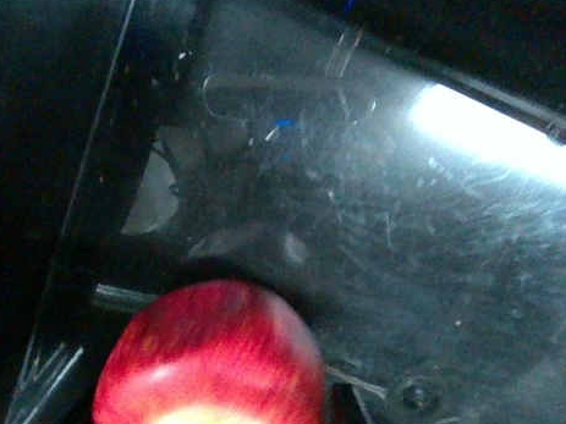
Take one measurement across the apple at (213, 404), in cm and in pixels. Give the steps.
Physical size ~ 6.5 cm
Opposite edges: (93, 404), (325, 404)
Size in pixels = 325 - 93 = 232 px
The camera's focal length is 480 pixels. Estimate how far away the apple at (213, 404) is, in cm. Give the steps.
Depth = focal length * physical size / size in pixels = 480 * 6.5 / 232 = 13.4 cm
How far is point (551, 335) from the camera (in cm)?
16.6
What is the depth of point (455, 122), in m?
0.150
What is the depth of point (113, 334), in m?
0.187
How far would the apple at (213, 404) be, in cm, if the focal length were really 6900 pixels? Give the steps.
Depth = focal length * physical size / size in pixels = 6900 * 6.5 / 232 = 193.3 cm
